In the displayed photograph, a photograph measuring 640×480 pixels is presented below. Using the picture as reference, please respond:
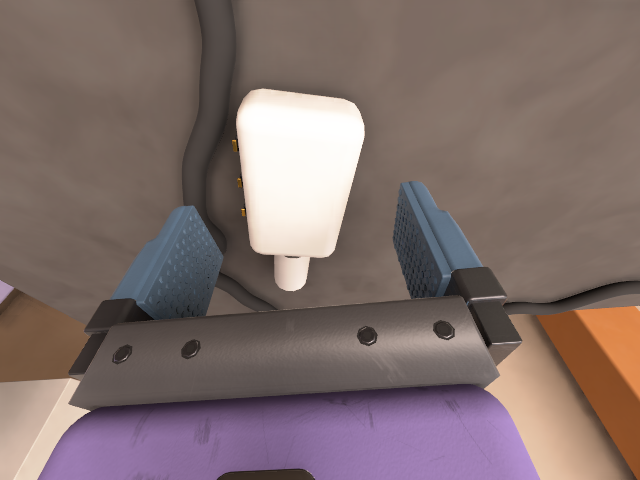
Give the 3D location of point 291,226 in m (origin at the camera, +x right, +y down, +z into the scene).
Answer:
(-0.017, -0.008, 0.154)

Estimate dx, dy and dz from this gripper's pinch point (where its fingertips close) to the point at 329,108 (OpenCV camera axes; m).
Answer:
(0.014, -0.051, -0.015)

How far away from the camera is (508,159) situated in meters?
0.16

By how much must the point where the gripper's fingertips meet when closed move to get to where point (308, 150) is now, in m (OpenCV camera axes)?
(0.004, -0.033, -0.013)

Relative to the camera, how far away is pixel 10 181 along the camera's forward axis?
0.545 feet

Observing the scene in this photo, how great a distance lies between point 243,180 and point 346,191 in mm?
55

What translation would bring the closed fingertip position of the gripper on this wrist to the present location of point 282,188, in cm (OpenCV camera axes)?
(-1.0, -1.8, 0.2)

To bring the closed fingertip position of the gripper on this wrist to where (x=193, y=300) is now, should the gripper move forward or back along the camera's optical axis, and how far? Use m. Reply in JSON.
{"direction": "back", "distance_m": 0.019}

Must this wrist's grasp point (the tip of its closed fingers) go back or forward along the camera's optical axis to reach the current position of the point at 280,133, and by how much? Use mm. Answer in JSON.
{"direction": "back", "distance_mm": 19}

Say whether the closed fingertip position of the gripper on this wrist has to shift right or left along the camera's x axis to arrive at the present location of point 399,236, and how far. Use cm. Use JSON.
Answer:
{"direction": "right", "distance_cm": 4.8}

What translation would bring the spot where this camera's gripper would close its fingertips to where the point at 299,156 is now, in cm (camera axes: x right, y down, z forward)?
(0.0, -3.1, -1.1)

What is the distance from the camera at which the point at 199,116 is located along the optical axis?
0.13 m

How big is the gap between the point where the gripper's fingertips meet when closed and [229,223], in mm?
91

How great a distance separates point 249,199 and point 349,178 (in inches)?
2.16

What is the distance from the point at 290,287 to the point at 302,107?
140 mm

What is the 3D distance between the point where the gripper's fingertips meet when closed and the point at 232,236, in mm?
101

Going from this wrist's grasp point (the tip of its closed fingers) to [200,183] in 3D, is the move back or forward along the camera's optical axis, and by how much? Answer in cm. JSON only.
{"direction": "forward", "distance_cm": 2.6}

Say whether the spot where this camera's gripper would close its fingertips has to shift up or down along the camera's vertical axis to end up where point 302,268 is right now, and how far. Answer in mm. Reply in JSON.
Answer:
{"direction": "down", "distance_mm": 30}

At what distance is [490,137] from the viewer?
5.97 inches

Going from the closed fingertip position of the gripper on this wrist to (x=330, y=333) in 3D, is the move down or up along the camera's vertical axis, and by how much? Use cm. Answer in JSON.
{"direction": "down", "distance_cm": 3.1}
